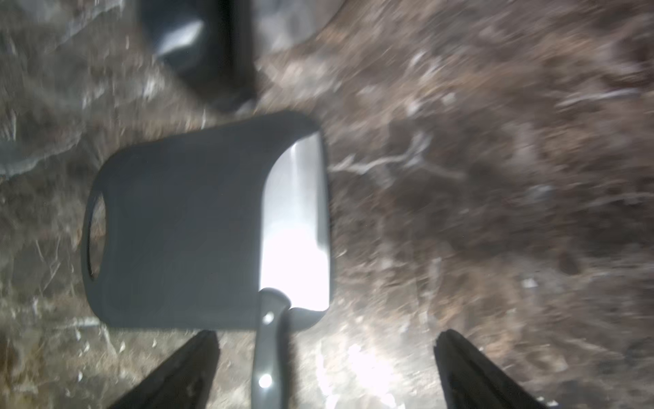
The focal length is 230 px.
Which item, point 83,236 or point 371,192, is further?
point 83,236

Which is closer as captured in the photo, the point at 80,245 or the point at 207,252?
the point at 207,252

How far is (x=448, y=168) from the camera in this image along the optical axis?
7.81 inches

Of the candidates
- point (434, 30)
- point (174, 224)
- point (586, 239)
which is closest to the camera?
point (586, 239)

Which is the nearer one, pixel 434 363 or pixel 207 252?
pixel 434 363

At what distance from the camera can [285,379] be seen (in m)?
0.20

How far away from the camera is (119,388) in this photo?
0.23 metres

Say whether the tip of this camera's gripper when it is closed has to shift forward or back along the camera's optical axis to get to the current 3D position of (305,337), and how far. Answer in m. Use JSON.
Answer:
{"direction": "forward", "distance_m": 0.111}

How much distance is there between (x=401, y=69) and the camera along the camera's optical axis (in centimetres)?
21.4

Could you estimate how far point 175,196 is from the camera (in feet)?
0.80

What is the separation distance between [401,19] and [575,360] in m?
0.30

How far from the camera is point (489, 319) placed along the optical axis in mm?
182

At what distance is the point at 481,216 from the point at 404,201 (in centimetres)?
6.2

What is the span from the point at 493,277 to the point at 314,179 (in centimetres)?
16.8

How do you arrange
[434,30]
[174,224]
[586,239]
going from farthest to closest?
[174,224] → [434,30] → [586,239]

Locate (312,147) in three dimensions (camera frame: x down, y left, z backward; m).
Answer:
(-0.055, 0.011, -0.222)

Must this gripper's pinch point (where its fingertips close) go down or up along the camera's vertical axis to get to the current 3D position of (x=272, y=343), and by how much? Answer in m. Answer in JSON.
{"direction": "down", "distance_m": 0.060}

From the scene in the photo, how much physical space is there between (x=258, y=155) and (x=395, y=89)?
144 millimetres

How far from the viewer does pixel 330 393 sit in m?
0.20

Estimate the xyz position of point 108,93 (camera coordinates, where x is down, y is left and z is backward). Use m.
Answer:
(-0.129, 0.259, -0.275)

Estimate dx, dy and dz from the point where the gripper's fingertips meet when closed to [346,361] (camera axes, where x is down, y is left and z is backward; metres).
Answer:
(0.072, -0.019, -0.102)

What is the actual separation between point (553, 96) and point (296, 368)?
30.7 centimetres

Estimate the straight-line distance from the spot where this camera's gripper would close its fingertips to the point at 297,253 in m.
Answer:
0.12

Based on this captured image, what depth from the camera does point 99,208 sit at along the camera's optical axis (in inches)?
10.26

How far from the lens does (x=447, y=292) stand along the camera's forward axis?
189 mm

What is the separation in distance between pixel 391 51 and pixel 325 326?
0.24 metres

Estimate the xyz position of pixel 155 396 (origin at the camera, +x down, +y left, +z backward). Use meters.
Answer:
(0.048, 0.046, -0.062)
